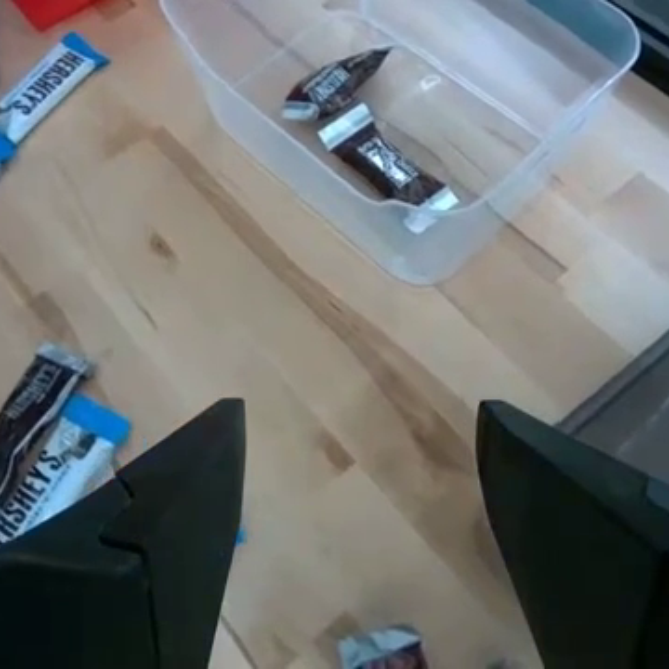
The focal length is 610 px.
[request] The dark wrapper at [21, 424] sits on which side of the fingers, left or right? Reply in plain English.
[reply] Looks like left.
[request] Guess how far the dark wrapper at [21, 424] is from the lens. Measure in centimetres. No need to be exact. Reply in plain English.
[reply] Somewhere near 28 centimetres.
